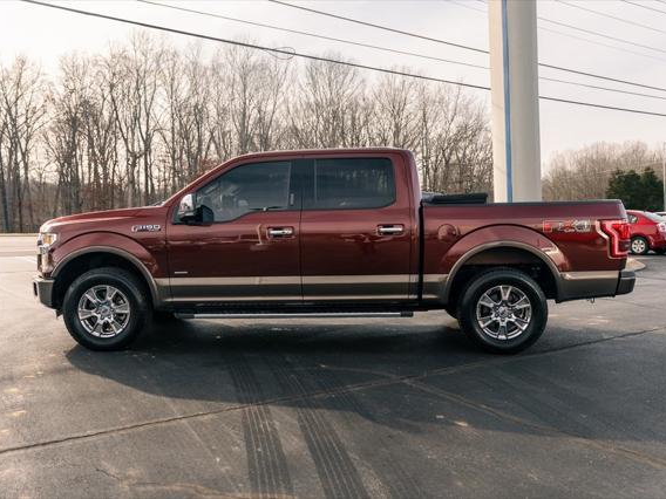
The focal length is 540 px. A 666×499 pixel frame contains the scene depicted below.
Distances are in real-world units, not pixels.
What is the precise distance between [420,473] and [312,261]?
2978 millimetres

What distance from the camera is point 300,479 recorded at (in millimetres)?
3094

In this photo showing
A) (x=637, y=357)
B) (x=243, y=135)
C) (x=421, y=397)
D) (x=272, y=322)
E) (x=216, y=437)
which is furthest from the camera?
(x=243, y=135)

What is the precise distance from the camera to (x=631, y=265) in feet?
51.4

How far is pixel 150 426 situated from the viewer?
12.8ft

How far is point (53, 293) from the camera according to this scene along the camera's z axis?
19.8 feet

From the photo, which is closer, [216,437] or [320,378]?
[216,437]

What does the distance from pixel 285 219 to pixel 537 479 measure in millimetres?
3591

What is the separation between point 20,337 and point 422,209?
5192 millimetres

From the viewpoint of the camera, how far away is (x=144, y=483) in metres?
3.06

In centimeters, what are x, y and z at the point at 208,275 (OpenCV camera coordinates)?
(-136, 29, 589)

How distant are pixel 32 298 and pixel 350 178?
294 inches

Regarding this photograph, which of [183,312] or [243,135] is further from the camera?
[243,135]

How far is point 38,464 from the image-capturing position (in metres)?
3.29

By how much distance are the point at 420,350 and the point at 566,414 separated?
2.09 m

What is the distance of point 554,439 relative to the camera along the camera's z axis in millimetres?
3610

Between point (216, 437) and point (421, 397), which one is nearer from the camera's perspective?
point (216, 437)

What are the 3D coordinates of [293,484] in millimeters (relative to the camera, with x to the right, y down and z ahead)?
(-221, 1324, 3040)

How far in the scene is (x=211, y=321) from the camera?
7773 mm

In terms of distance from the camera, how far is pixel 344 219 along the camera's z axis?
577cm

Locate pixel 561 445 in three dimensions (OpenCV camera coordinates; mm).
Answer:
(1488, 1282, 3518)

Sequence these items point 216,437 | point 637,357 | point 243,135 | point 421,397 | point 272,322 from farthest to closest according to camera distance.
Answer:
point 243,135 > point 272,322 > point 637,357 > point 421,397 > point 216,437

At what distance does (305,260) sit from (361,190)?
0.99 metres
